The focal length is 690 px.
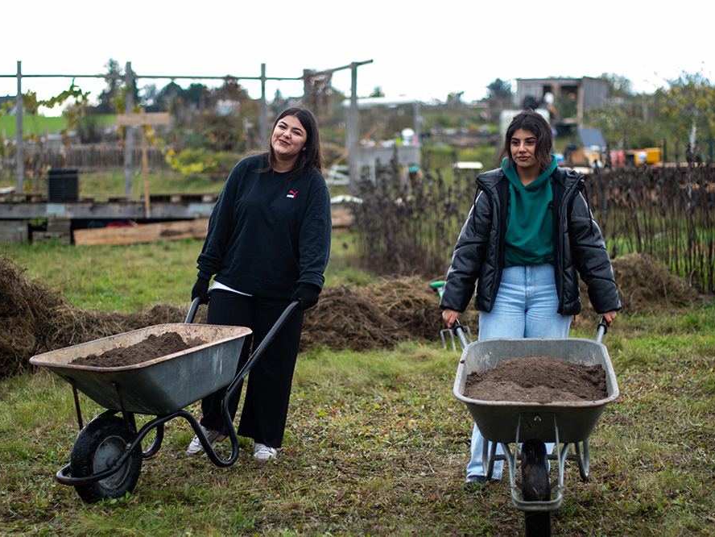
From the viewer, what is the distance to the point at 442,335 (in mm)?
5516

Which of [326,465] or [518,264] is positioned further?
[326,465]

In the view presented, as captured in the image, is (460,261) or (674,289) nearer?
(460,261)

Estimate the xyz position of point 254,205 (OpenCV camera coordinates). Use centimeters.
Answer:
(-49, -30, 329)

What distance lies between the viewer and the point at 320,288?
3.29 meters

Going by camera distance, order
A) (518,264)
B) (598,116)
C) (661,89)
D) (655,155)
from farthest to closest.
(598,116)
(661,89)
(655,155)
(518,264)

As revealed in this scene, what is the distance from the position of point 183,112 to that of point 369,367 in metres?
11.9

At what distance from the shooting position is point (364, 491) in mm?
3148

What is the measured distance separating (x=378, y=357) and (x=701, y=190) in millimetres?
3696

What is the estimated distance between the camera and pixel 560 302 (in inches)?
113

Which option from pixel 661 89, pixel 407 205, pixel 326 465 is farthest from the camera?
pixel 661 89

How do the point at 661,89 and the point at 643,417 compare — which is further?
the point at 661,89

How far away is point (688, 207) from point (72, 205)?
8.34 m

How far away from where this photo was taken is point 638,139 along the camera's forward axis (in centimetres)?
1863

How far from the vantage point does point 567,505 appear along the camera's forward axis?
2967 mm

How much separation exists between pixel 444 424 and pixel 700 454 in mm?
1323

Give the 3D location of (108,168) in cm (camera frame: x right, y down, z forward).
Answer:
(-453, -182, 1261)

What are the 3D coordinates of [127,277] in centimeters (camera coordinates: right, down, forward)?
(-257, 10, 775)

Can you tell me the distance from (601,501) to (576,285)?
3.17ft

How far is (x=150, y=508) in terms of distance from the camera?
2913 millimetres

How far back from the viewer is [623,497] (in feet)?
9.99

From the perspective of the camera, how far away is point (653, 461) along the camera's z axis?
133 inches

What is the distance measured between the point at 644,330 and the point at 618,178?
1966mm
